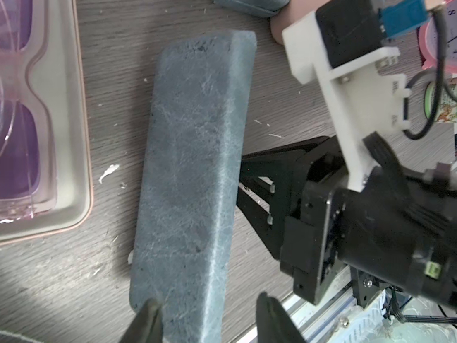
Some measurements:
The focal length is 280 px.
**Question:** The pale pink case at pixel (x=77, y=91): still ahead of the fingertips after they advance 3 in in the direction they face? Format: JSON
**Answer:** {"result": true}

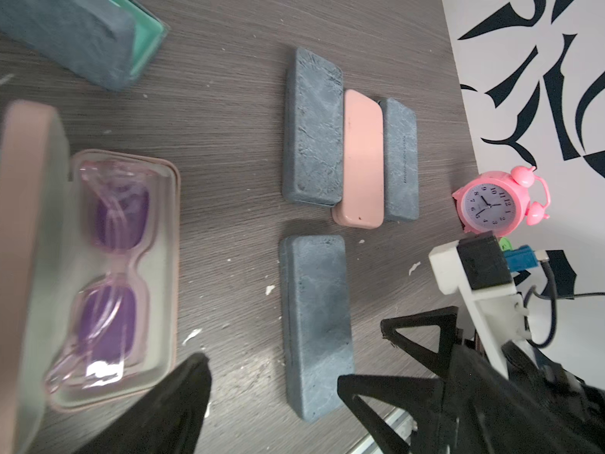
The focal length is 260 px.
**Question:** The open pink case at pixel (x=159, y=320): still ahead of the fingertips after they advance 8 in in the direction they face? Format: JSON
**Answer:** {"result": false}

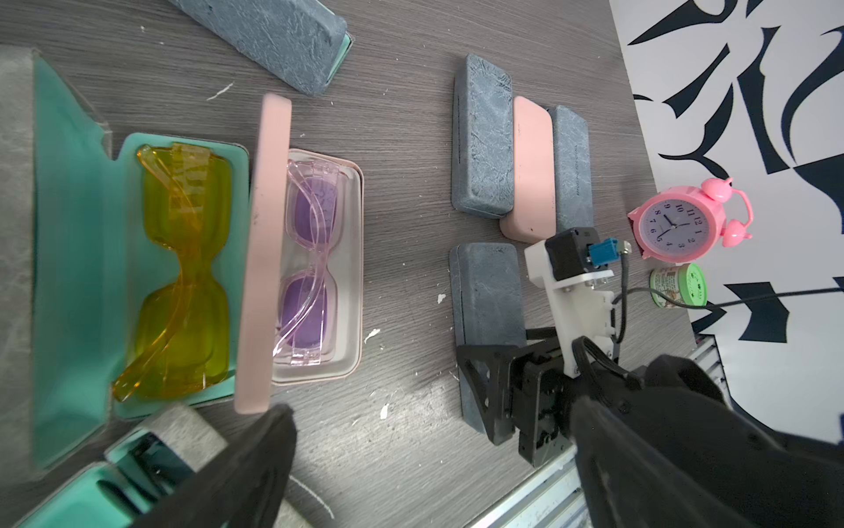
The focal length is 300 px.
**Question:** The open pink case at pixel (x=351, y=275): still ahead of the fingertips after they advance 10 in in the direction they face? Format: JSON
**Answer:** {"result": false}

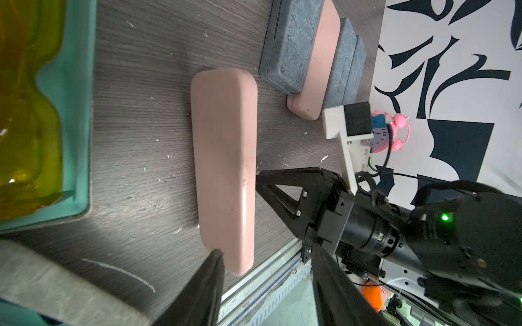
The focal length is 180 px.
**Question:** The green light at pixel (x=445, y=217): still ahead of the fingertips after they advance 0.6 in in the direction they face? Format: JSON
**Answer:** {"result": true}

